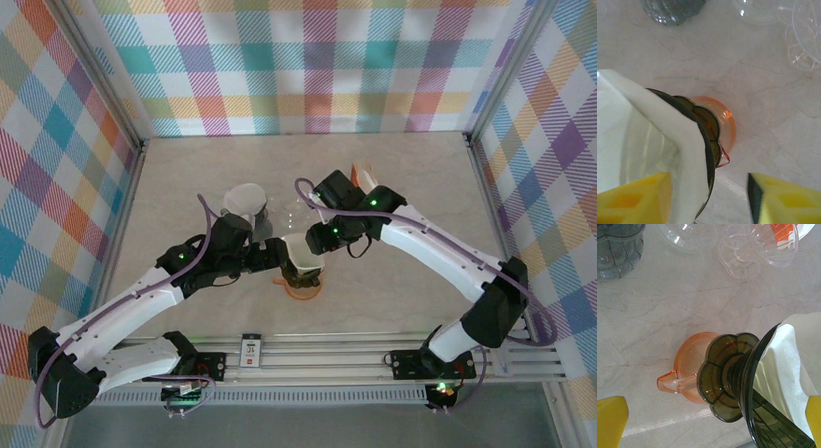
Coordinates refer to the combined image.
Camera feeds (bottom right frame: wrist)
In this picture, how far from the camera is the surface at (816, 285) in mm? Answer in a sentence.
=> The surface at (816, 285) has a depth from the camera of 441mm.
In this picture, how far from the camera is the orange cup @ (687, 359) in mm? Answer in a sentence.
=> The orange cup @ (687, 359) has a depth from the camera of 252mm.
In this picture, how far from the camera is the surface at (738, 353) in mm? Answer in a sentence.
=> The surface at (738, 353) has a depth from the camera of 198mm.
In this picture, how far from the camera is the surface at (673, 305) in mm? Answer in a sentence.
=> The surface at (673, 305) has a depth from the camera of 262mm.
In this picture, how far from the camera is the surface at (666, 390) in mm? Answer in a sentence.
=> The surface at (666, 390) has a depth from the camera of 191mm.
